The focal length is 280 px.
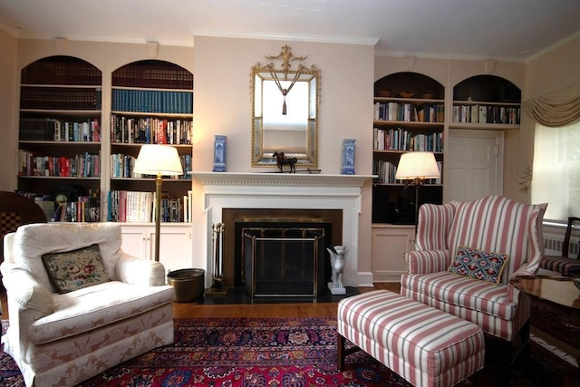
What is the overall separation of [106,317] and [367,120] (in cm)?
286

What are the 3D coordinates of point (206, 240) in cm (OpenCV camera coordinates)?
(-89, 50, 300)

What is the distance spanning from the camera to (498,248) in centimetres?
214

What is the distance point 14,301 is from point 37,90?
2836mm

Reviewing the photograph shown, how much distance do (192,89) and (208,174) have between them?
1184 millimetres

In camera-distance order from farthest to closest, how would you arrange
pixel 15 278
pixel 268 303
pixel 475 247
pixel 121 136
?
1. pixel 121 136
2. pixel 268 303
3. pixel 475 247
4. pixel 15 278

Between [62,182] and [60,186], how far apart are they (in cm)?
18

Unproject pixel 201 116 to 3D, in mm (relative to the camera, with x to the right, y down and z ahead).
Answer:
(-939, -819, 3004)

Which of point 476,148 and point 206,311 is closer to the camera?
point 206,311

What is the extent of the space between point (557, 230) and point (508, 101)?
1.65m

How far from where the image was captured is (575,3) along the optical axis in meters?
2.46

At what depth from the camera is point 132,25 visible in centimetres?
293

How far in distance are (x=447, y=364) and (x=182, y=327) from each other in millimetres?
1822

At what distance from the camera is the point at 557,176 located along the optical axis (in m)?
3.21

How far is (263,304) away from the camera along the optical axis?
2.66 m

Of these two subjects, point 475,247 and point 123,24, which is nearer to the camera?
point 475,247

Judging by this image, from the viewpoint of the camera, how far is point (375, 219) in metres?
3.40

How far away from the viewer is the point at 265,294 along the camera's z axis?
279 cm

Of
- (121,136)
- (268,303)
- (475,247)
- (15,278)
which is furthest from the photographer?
(121,136)

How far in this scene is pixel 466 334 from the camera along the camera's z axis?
1335 millimetres

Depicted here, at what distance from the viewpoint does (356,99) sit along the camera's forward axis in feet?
10.2

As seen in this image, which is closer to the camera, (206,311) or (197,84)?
(206,311)

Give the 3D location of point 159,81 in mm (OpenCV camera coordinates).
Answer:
(-1511, -1297, 3262)
